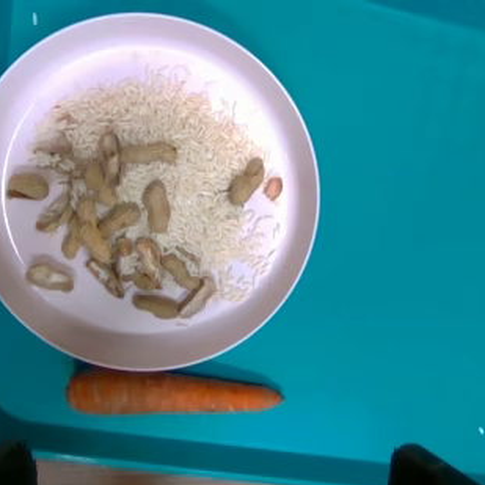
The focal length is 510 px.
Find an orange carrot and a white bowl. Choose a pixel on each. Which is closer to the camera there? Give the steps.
Orange carrot: at (105, 393), depth ≈ 28.7 cm
White bowl: at (105, 49), depth ≈ 25.8 cm
Comparison: 25.8 < 28.7
Answer: white bowl
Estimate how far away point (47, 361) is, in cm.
30.7
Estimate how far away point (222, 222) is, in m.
0.285
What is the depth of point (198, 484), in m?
0.339
